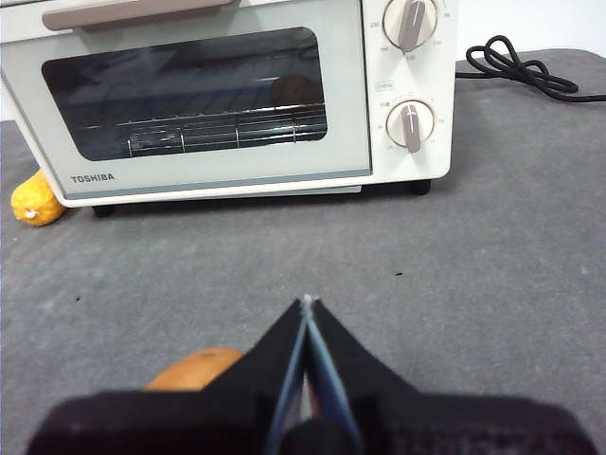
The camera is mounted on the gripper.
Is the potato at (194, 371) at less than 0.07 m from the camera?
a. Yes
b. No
b
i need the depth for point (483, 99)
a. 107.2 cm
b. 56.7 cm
b
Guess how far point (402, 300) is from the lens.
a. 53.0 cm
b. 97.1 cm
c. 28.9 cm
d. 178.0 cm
c
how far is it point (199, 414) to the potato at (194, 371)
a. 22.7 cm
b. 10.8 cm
b
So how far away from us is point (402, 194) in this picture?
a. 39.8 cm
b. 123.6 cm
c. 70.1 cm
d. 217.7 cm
a
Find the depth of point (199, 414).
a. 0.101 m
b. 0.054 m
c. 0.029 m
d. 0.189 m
b
